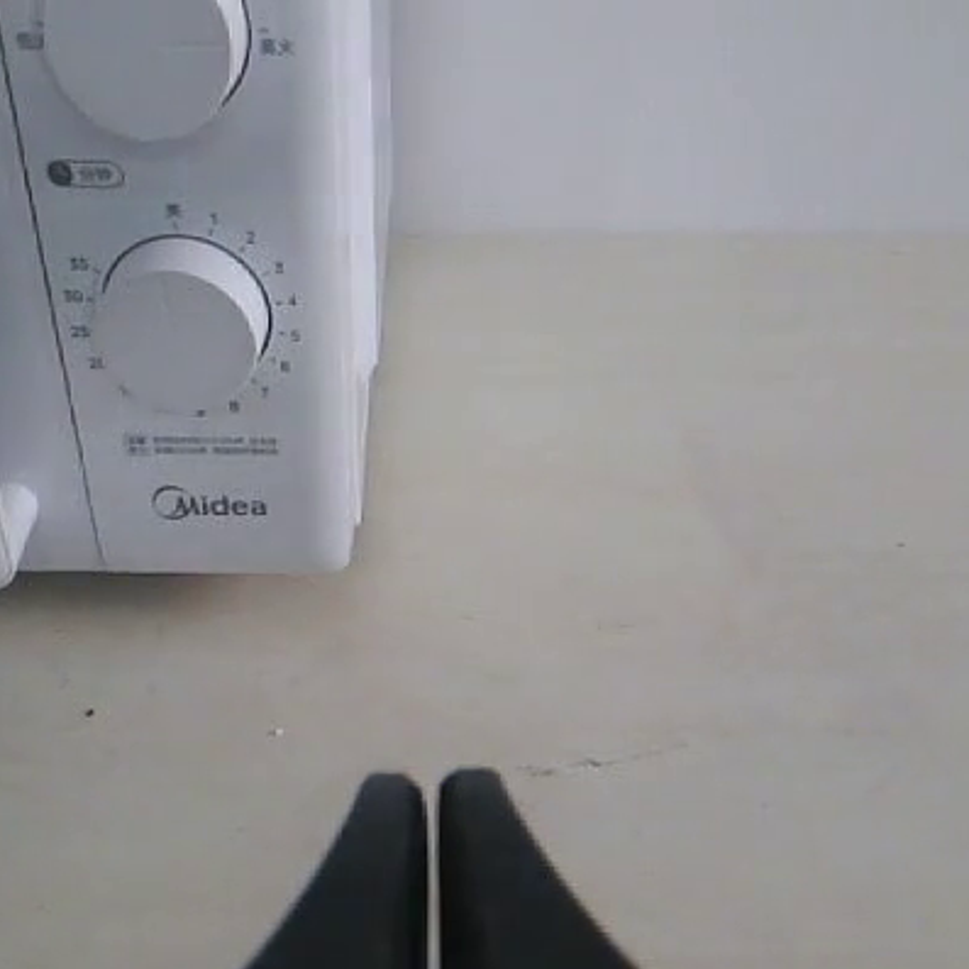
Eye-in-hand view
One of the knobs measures 44 mm across.
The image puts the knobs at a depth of 322 mm.
